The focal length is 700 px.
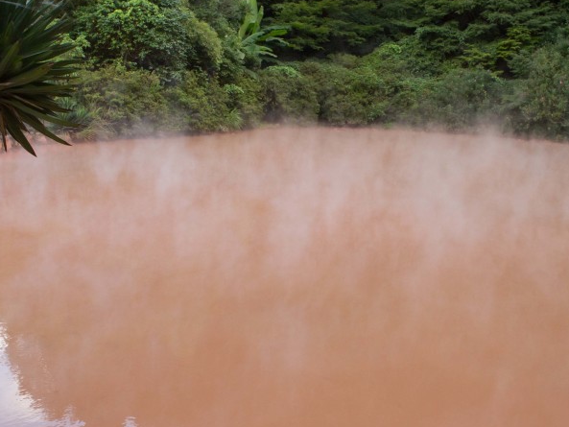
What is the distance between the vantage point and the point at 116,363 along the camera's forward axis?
11.9 feet

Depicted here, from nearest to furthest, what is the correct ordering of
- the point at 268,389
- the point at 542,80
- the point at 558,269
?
the point at 268,389, the point at 558,269, the point at 542,80

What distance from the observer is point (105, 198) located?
7.85 m

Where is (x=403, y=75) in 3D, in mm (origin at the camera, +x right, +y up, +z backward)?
(3256, 3777, -18882)

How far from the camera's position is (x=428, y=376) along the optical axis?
356 centimetres

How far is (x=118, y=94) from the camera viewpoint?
12753mm

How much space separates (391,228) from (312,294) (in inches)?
83.2

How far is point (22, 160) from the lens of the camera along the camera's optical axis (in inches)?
412

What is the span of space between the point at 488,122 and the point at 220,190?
10.1 meters

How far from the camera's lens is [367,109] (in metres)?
18.2

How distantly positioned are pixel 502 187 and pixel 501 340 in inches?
215

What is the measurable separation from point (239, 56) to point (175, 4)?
265 centimetres

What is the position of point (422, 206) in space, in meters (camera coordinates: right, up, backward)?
(1.56, 0.08, -7.79)

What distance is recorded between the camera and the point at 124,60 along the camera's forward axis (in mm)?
13490

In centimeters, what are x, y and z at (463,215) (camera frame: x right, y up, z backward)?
(191, -2, -735)

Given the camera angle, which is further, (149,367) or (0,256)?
(0,256)

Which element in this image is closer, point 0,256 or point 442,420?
point 442,420

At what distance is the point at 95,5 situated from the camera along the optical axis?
43.6ft

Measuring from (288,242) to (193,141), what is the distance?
775 cm

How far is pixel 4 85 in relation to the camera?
89.7 inches

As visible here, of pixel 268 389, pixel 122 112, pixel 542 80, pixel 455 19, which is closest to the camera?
pixel 268 389

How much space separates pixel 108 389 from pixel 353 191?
5754mm

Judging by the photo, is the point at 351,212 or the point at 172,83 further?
the point at 172,83
